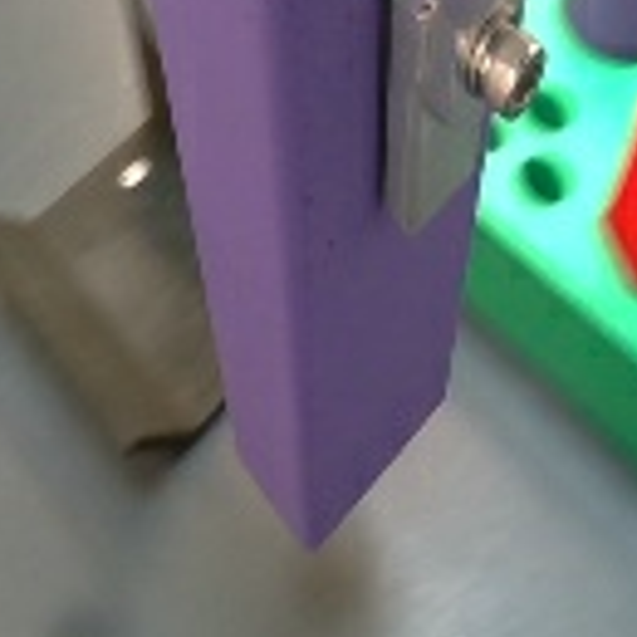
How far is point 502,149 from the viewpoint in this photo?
12.76 inches

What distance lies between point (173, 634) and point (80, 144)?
19.9 centimetres

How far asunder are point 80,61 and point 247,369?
0.276 metres

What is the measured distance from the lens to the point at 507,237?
12.05 inches

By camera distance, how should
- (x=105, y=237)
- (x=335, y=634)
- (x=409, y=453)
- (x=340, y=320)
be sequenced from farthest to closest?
(x=105, y=237), (x=409, y=453), (x=335, y=634), (x=340, y=320)

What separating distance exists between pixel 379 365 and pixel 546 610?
0.468 feet

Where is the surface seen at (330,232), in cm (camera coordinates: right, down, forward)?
(0.3, -1.3, 15.0)

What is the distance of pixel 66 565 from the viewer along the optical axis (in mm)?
302

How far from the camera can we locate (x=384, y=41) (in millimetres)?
131

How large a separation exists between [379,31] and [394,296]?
63 mm

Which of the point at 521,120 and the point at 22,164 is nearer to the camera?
the point at 521,120

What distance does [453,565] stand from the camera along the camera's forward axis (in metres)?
0.300

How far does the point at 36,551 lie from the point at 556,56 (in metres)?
0.275

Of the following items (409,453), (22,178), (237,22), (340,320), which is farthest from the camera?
(22,178)

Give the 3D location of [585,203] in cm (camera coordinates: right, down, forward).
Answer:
(11.0, -3.6, 31.1)

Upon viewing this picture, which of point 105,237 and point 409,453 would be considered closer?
point 409,453

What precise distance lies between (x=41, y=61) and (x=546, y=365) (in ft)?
0.959

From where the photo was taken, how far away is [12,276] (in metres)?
0.313

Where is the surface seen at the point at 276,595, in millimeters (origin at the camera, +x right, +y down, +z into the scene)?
(-16, 79, 296)

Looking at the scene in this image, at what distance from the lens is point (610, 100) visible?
336 mm

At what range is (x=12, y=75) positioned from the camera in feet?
1.358

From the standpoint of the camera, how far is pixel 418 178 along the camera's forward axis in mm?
143
